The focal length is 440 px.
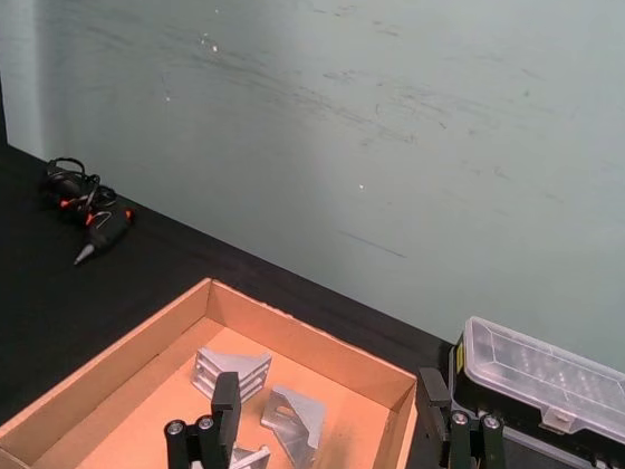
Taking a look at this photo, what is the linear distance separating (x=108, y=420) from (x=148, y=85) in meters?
0.694

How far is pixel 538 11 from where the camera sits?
0.564 meters

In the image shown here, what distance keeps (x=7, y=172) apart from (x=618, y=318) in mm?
858

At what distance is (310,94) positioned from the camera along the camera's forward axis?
0.709 metres

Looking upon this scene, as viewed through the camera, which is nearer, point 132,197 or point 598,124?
point 598,124

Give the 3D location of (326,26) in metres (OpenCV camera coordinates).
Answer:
(0.021, -0.317, 0.665)

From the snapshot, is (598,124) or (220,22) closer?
(598,124)

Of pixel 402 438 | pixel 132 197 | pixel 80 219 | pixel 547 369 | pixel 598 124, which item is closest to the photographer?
pixel 402 438

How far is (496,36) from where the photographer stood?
23.22 inches

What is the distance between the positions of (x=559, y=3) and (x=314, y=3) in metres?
0.330

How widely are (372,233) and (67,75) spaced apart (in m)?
0.704

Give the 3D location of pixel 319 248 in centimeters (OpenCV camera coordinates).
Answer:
(1.3, 2.5, 79.8)

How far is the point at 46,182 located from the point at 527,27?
61.5cm

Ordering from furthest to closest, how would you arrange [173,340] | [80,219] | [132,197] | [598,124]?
[132,197], [598,124], [80,219], [173,340]

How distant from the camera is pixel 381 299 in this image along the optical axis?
2.586 ft

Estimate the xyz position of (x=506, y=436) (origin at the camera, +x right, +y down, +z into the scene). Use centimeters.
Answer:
(15.9, 16.6, 36.8)

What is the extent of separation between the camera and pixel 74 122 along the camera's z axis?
91.6 centimetres

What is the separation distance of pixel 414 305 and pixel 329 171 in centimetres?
27.3

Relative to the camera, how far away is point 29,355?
1.011 ft

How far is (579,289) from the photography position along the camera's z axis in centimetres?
65.9

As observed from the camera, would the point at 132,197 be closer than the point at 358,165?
No

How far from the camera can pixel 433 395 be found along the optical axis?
0.490 feet

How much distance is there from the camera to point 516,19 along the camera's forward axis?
22.66 inches
